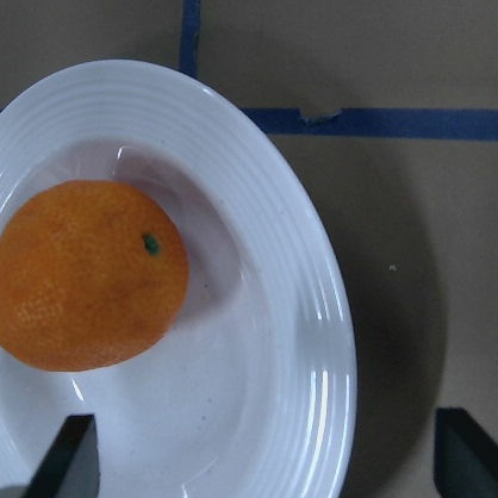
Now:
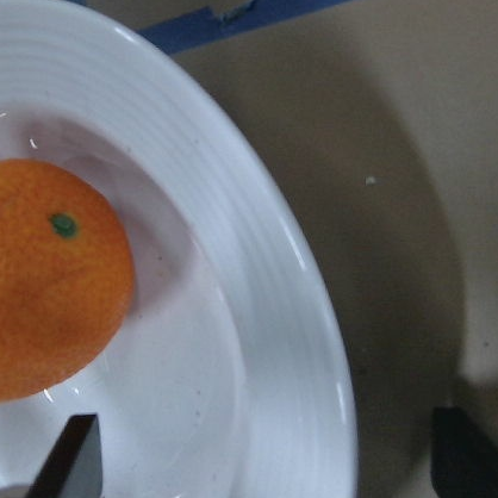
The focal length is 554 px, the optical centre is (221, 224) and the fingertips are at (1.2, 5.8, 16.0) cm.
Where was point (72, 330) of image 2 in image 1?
[141, 327]
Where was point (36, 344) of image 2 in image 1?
[115, 331]
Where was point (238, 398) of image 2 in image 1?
[246, 412]
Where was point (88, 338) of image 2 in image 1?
[148, 336]
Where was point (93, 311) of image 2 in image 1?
[160, 316]
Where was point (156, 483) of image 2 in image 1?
[151, 470]
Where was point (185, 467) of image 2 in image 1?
[181, 460]
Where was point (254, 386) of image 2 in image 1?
[275, 398]
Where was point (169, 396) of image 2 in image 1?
[181, 399]
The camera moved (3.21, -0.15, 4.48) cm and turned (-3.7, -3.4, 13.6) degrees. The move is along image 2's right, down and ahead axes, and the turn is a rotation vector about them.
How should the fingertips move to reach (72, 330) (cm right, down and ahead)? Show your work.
Same point in image 1: (141, 327)
Lens distortion: small
With the camera's turn undone = (141, 327) rotated by (3.7, 3.4, -13.6) degrees = (196, 302)
Shift in x = 196 - 72 = 124 px
Pixels from centre = 196 - 221 = -25 px
Depth = (focal length × move right - pixels from centre × move ahead) / shift = (554 × 3.21 - (-25) × 4.48) / 124 = (1778.34 - (-112)) / 124 = 1890.34 / 124 = 15.2 cm
Right of the camera = (x - centre x) × depth / focal length = (72 - 221) × 15.2 / 554 = -4.1 cm
Down from the camera = (y - centre y) × depth / focal length = (330 - 224) × 15.2 / 554 = 2.9 cm
Offset = (right, down, depth) - fingertips = (-4.1, 2.9, 15.2) - (1.2, 5.8, 16.0) = (-5.3, -2.9, -0.8) cm
Between the fingers? no
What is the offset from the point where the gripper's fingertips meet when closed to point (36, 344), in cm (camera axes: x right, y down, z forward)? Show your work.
Same point in image 1: (115, 331)
Lens distortion: small
With the camera's turn undone = (115, 331) rotated by (3.7, 3.4, -13.6) degrees = (173, 311)
Shift in x = 173 - 36 = 137 px
Pixels from centre = 173 - 221 = -48 px
Depth = (focal length × move right - pixels from centre × move ahead) / shift = (554 × 3.21 - (-48) × 4.48) / 137 = (1778.34 - (-215.04)) / 137 = 1993.38 / 137 = 14.6 cm
Right of the camera = (x - centre x) × depth / focal length = (36 - 221) × 14.6 / 554 = -4.9 cm
Down from the camera = (y - centre y) × depth / focal length = (344 - 224) × 14.6 / 554 = 3.2 cm
Offset = (right, down, depth) - fingertips = (-4.9, 3.2, 14.6) - (1.2, 5.8, 16.0) = (-6.1, -2.6, -1.4) cm
Between the fingers? no
